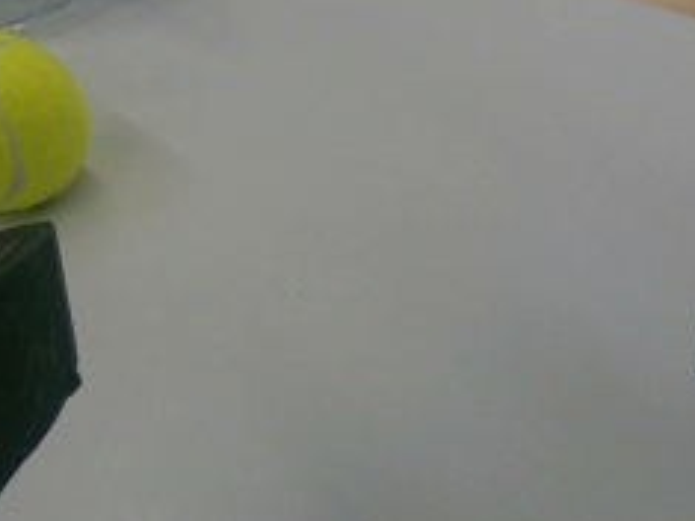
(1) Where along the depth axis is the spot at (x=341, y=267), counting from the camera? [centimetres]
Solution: 23.4 centimetres.
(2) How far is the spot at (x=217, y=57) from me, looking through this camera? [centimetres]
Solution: 34.3 centimetres.
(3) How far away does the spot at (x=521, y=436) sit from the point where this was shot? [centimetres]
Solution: 18.7 centimetres.
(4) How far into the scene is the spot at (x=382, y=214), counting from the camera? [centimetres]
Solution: 25.5 centimetres.
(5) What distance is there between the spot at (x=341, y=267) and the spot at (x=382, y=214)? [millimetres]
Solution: 33 millimetres.
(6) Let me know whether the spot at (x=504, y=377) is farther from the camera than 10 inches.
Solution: Nope.
